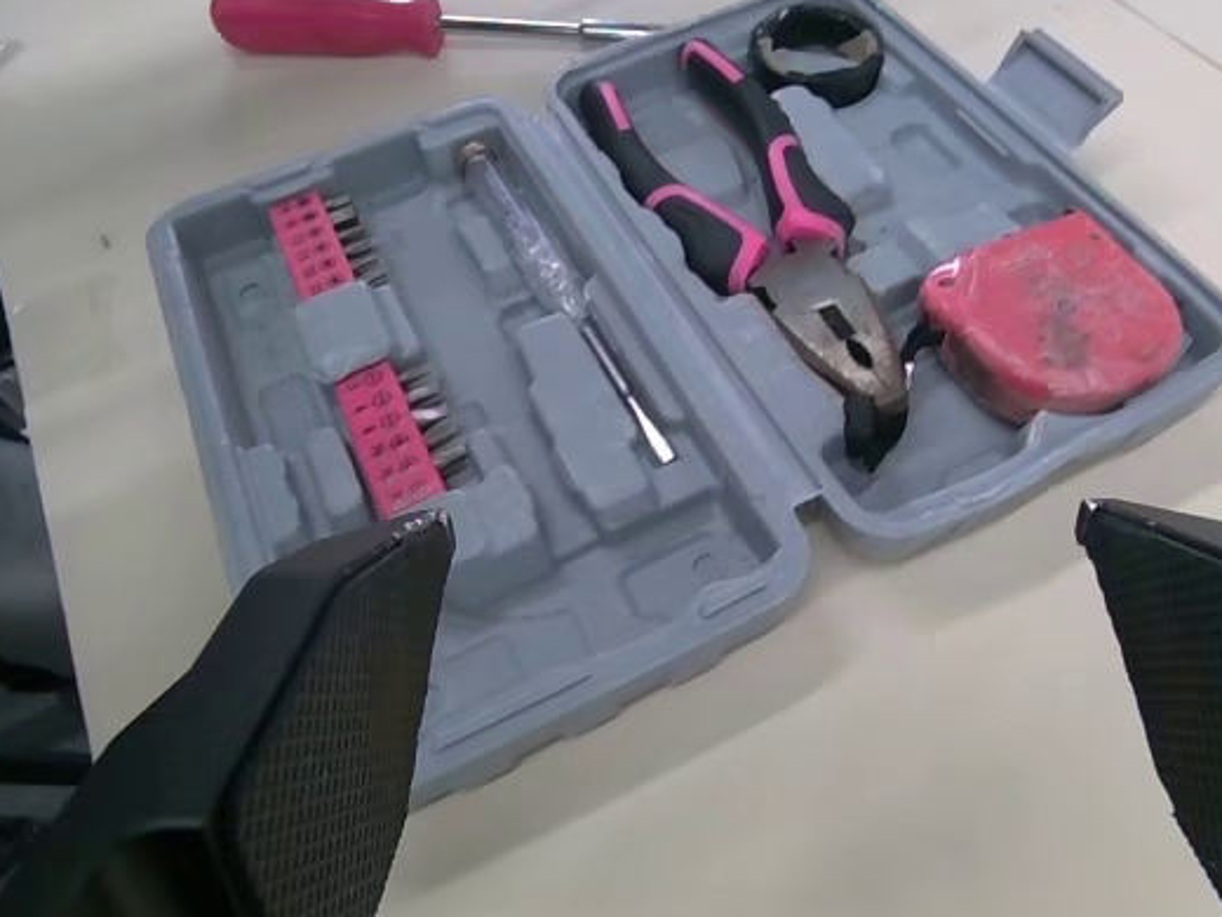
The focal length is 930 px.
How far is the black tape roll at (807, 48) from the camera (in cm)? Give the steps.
True size ~ 4.5 cm
Edges: (752, 33), (879, 68)
Size in the image = sqrt((879 - 752)**2 + (68 - 33)**2) = 132 px
Depth = focal length * true size / size in the image = 930 * 4.5 / 132 = 31.7 cm
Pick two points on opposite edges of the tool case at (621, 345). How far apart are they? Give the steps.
True size ~ 26.6 cm
Edges: (224, 549), (1117, 92)
Size in the image = sqrt((1117 - 224)**2 + (549 - 92)**2) = 1003 px
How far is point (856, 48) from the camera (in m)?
0.317
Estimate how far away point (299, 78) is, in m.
0.350
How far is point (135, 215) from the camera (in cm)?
31.1
